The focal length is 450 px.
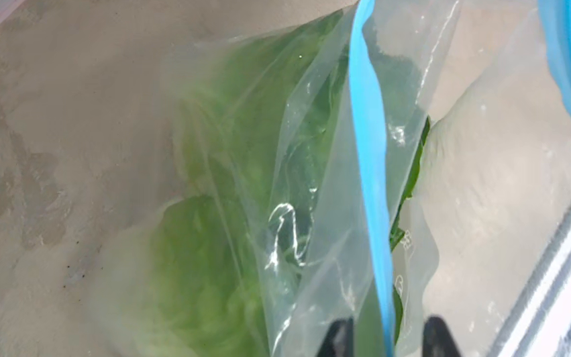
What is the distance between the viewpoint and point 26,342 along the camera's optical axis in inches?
13.37

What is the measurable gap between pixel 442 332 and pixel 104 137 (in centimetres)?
30.4

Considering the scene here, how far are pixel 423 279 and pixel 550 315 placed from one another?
0.114 m

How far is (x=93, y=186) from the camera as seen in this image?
1.133 feet

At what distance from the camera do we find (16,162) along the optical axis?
34.5 cm

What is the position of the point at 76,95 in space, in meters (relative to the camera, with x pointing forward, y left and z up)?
(0.349, 0.139, 0.058)

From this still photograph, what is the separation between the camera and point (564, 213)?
0.355m

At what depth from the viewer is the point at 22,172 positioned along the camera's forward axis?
345 millimetres

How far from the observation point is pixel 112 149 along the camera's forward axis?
347mm

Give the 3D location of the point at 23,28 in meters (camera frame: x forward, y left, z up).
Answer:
(0.351, 0.178, 0.102)

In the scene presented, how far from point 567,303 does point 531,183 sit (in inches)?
3.69

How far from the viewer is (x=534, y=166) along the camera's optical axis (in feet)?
1.168

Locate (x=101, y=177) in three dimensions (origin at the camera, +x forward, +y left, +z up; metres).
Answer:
(0.346, 0.118, 0.005)

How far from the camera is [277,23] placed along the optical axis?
355 mm

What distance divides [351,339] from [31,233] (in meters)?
0.299

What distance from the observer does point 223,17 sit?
0.355m
